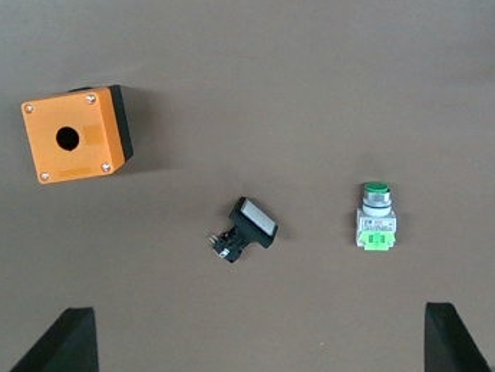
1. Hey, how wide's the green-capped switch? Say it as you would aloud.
Forty millimetres.
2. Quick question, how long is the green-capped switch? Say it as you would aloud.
Sixty-seven millimetres.
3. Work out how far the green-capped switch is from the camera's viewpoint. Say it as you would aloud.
Five hundred fifty-three millimetres.
